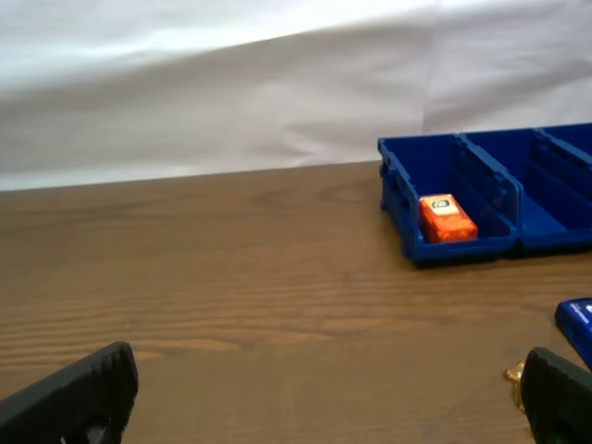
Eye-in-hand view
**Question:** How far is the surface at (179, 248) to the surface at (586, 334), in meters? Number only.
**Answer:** 0.390

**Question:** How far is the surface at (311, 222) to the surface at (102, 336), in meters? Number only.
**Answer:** 0.246

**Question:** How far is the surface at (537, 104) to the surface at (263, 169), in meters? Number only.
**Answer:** 0.428

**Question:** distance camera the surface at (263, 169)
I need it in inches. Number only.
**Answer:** 24.6

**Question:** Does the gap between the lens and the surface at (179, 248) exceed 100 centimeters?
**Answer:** Nope.

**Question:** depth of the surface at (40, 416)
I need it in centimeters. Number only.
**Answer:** 7.4

